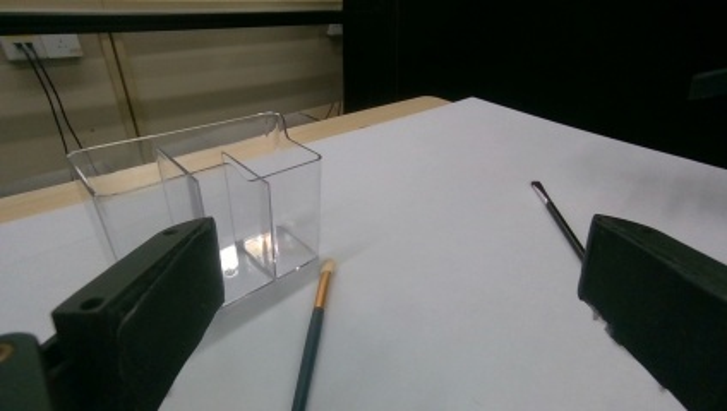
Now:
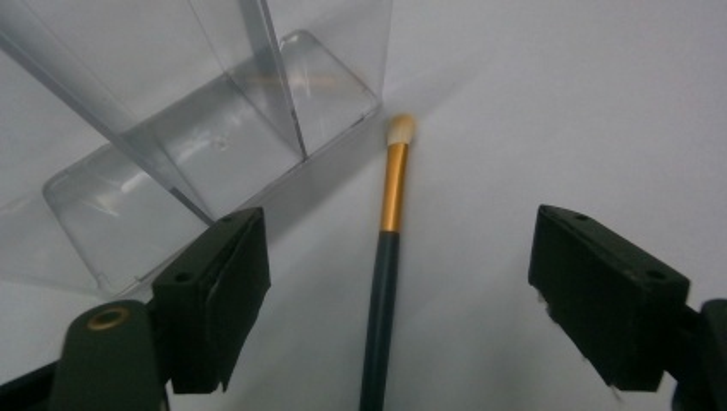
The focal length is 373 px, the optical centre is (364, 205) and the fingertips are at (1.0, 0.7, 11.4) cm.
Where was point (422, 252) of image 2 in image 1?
[337, 327]
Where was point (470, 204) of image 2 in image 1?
[367, 300]
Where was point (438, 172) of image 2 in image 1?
[349, 287]
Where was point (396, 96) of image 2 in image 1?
[327, 254]
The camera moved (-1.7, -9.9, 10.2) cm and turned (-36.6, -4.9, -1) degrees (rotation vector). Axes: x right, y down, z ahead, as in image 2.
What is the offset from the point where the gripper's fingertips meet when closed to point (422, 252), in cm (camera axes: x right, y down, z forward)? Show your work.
Same point in image 1: (337, 327)
Lens distortion: small
Without the rotation = (337, 327) rotated by (36.6, 4.9, 1) degrees = (370, 80)
Shift in y = 80 - 252 = -172 px
Pixels from centre = 80 - 205 = -125 px
Depth = (focal length * move down - pixels from centre * move ahead) / shift = (373 * (-9.9) - (-125) * 10.2) / (-172) = (-3692.7 - (-1275)) / (-172) = -2417.7 / (-172) = 14.1 cm
Right of the camera = (x - centre x) * depth / focal length = (422 - 364) * 14.1 / 373 = 2.2 cm
Down from the camera = (y - centre y) * depth / focal length = (252 - 205) * 14.1 / 373 = 1.8 cm
From the fingertips = (right, down, depth) - fingertips = (2.2, 1.8, 14.1) - (1.0, 0.7, 11.4) = (1.2, 1.1, 2.7) cm
Would closing now pinch that exact spot? no
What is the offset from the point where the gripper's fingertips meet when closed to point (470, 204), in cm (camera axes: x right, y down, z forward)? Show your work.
Same point in image 1: (367, 300)
Lens distortion: small
Without the rotation = (367, 300) rotated by (36.6, 4.9, 1) degrees = (402, 52)
Shift in y = 52 - 204 = -152 px
Pixels from centre = 52 - 205 = -153 px
Depth = (focal length * move down - pixels from centre * move ahead) / shift = (373 * (-9.9) - (-153) * 10.2) / (-152) = (-3692.7 - (-1560.6)) / (-152) = -2132.1 / (-152) = 14.0 cm
Right of the camera = (x - centre x) * depth / focal length = (470 - 364) * 14.0 / 373 = 4.0 cm
Down from the camera = (y - centre y) * depth / focal length = (204 - 205) * 14.0 / 373 = 0.0 cm
From the fingertips = (right, down, depth) - fingertips = (4.0, 0.0, 14.0) - (1.0, 0.7, 11.4) = (3.0, -0.7, 2.6) cm
Would closing now pinch that exact spot? no
